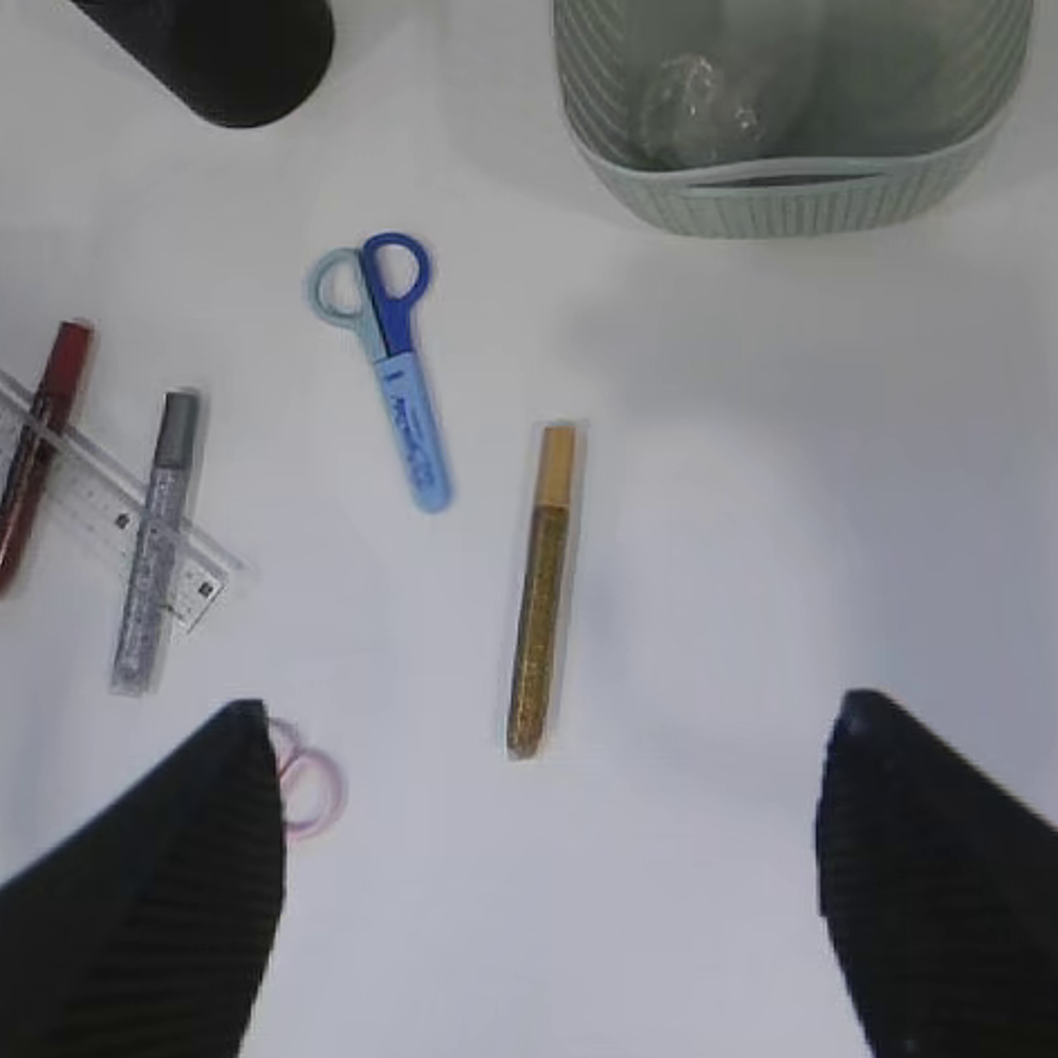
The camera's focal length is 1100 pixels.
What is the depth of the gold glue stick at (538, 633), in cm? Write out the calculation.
Real size ≈ 13.2 cm
Endpoints: (525, 759), (560, 425)
Size in the image = sqrt((560 - 525)^2 + (759 - 425)^2) = 336 px
Distance = focal length * real size / size in the image = 1100 * 13.2 / 336 = 43.2 cm
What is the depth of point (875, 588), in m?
0.41
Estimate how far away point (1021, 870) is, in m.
0.08
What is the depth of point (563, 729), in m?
0.43
